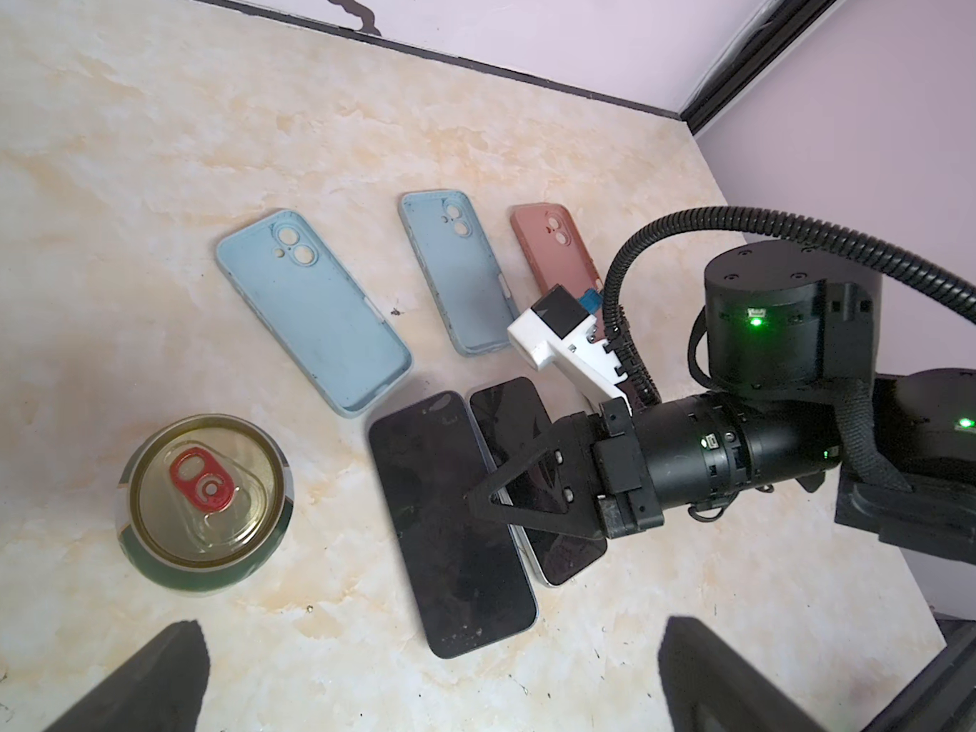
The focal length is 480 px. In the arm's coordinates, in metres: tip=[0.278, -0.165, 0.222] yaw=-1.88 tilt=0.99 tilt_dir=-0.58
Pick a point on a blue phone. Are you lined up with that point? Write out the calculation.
Blue phone: at (437, 555)
Going straight down, the gripper lands at: (278, 642)
Offset right in the picture ≈ 0.094 m
Offset up in the picture ≈ 0.048 m
Picture right, in the arm's axes = (cos(yaw), sin(yaw)) = (cos(-1.88), sin(-1.88)) = (-0.304, -0.953)
Picture up, in the arm's axes = (-sin(yaw), cos(yaw)) = (0.953, -0.304)
Move = offset right × picture right + offset up × picture up = 0.094 × (-0.304, -0.953) + 0.048 × (0.953, -0.304) = (0.017, -0.104) m
Goal = tip + move = (0.278, -0.165) + (0.017, -0.104) = (0.295, -0.269) m
Distance to move = √(0.017² + (-0.104)²) = 0.105 m
Lined up (within 0.02 m)? 0.105 ≥ 0.02, so no
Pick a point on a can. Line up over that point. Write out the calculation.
Can: at (205, 499)
Going straight down, the gripper lands at: (278, 642)
Offset right in the picture ≈ -0.048 m
Offset up in the picture ≈ 0.046 m
Picture right, in the arm's axes = (cos(yaw), sin(yaw)) = (cos(-1.88), sin(-1.88)) = (-0.304, -0.953)
Picture up, in the arm's axes = (-sin(yaw), cos(yaw)) = (0.953, -0.304)
Move = offset right × picture right + offset up × picture up = -0.048 × (-0.304, -0.953) + 0.046 × (0.953, -0.304) = (0.058, 0.032) m
Goal = tip + move = (0.278, -0.165) + (0.058, 0.032) = (0.336, -0.133) m
Distance to move = √(0.058² + 0.032²) = 0.066 m
Lined up to begin with (within 0.02 m)? 0.066 ≥ 0.02, so no
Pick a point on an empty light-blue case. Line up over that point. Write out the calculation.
Empty light-blue case: at (312, 310)
Going straight down, the gripper lands at: (278, 642)
Offset right in the picture ≈ -0.004 m
Offset up in the picture ≈ 0.203 m
Picture right, in the arm's axes = (cos(yaw), sin(yaw)) = (cos(-1.88), sin(-1.88)) = (-0.304, -0.953)
Picture up, in the arm's axes = (-sin(yaw), cos(yaw)) = (0.953, -0.304)
Move = offset right × picture right + offset up × picture up = -0.004 × (-0.304, -0.953) + 0.203 × (0.953, -0.304) = (0.195, -0.058) m
Goal = tip + move = (0.278, -0.165) + (0.195, -0.058) = (0.473, -0.223) m
Distance to move = √(0.195² + (-0.058)²) = 0.203 m
Lined up to begin with (within 0.02 m)? 0.203 ≥ 0.02, so no
